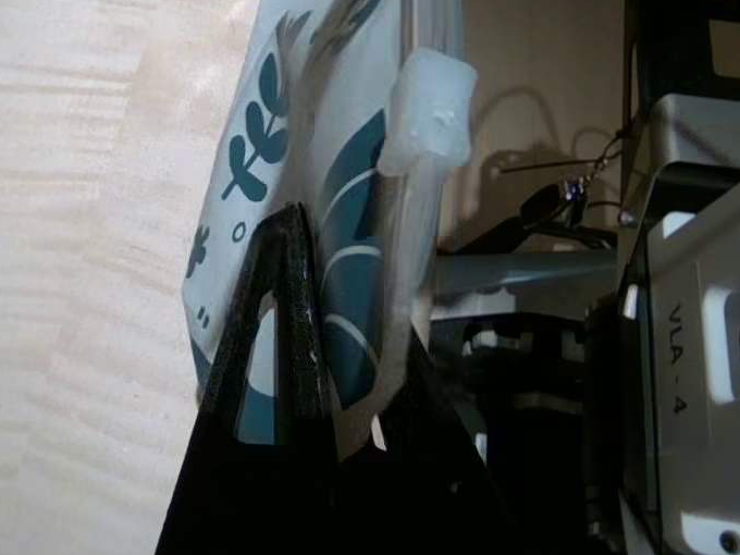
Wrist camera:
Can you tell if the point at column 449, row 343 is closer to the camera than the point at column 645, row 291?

no

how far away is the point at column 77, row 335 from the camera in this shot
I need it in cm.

roughly 22.7 cm

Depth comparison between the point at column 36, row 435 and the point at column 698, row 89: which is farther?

the point at column 698, row 89

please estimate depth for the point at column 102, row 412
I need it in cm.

roughly 22.0 cm

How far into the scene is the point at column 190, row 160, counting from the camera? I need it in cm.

roughly 26.1 cm

